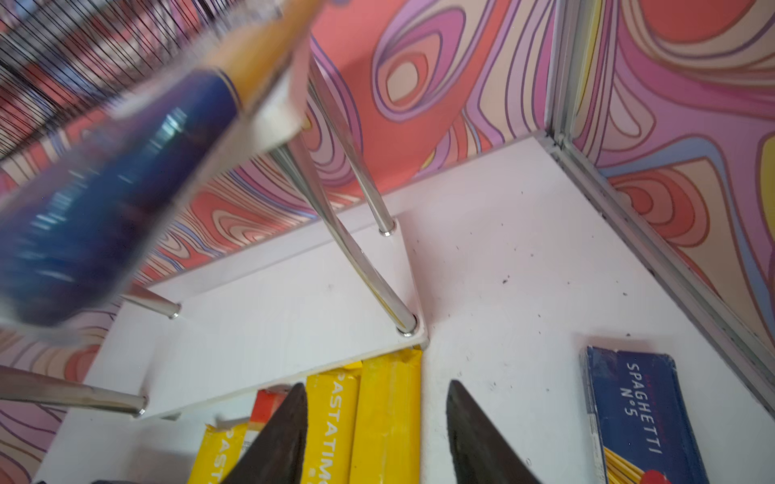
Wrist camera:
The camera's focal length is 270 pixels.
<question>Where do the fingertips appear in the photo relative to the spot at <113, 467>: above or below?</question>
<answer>The fingertips appear above the spot at <113, 467> in the photo.</answer>
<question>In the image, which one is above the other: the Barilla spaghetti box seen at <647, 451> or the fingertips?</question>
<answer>In the image, the fingertips are above the Barilla spaghetti box seen at <647, 451>.</answer>
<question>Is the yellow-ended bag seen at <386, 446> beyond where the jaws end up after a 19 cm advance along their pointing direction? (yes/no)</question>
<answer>no</answer>
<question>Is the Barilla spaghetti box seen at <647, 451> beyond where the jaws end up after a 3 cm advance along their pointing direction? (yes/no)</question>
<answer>yes</answer>
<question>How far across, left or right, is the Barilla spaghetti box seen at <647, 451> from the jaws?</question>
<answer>Approximately 23.8 cm to the right.</answer>
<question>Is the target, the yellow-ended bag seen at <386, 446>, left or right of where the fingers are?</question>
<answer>right</answer>
